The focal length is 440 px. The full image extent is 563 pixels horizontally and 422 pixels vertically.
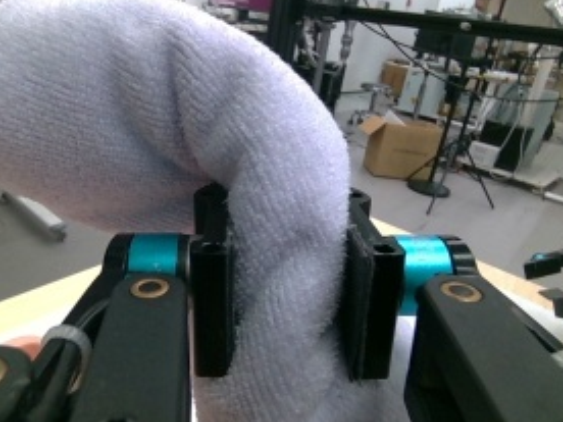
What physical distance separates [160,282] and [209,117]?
0.03 m

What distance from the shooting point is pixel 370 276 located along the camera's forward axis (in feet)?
0.25

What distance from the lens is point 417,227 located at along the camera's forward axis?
2439 mm

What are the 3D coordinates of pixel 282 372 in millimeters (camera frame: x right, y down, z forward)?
(0, 27, 77)

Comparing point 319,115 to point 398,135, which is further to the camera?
point 398,135

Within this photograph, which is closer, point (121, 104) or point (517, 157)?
point (121, 104)

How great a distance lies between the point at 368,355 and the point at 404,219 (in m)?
2.52

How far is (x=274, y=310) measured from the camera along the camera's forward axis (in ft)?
0.25

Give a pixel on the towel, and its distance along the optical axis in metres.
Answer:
(149, 135), 0.095 metres

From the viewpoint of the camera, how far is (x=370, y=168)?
313.5cm

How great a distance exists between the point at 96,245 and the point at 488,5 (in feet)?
13.08

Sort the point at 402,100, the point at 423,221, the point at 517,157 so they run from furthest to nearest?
the point at 402,100 > the point at 517,157 > the point at 423,221

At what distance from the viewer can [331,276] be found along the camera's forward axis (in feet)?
0.26

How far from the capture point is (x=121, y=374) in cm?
5.1

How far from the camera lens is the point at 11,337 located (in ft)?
1.38

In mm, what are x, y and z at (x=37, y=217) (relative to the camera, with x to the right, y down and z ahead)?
(-1023, 27, 1760)

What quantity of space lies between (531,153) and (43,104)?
3.94 meters

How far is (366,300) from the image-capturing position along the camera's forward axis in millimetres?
77
